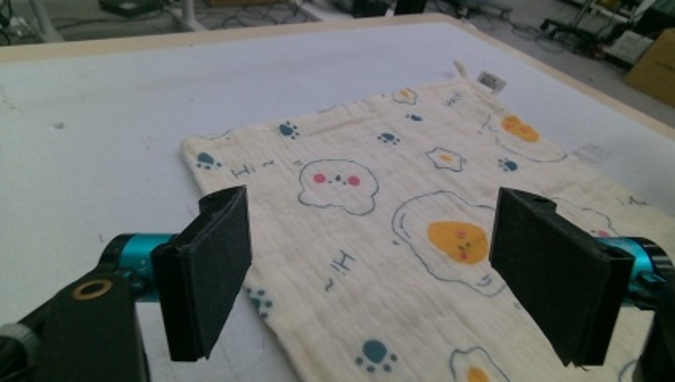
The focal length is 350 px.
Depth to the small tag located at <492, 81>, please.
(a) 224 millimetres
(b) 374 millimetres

(b) 374 millimetres

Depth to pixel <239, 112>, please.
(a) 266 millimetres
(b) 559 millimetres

(a) 266 millimetres

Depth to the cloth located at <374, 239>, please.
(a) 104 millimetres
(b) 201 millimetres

(b) 201 millimetres

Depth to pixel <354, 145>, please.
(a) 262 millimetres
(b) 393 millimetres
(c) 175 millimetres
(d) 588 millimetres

(a) 262 millimetres

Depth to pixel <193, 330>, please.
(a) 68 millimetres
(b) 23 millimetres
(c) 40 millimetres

(a) 68 millimetres

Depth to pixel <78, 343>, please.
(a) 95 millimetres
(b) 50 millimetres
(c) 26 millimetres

(b) 50 millimetres

